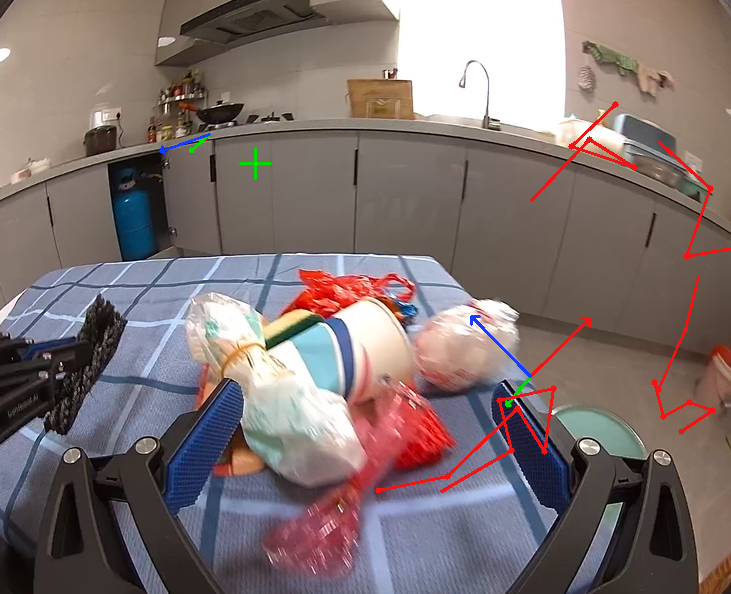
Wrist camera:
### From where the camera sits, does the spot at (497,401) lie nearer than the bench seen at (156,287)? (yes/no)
Yes.

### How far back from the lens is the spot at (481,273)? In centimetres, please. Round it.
The depth is 118 centimeters.

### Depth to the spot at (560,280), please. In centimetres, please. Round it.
It's 107 centimeters away.

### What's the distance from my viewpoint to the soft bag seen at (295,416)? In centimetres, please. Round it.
Approximately 13 centimeters.

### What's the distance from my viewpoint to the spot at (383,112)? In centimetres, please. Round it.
I'd estimate 139 centimeters.

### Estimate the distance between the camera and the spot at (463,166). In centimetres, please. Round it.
Around 102 centimeters.

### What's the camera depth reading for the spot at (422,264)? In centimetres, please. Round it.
51 centimeters, roughly.

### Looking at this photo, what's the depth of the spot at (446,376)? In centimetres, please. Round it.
It's 24 centimeters away.

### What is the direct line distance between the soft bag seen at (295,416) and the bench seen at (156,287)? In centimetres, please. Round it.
I'd say 41 centimeters.

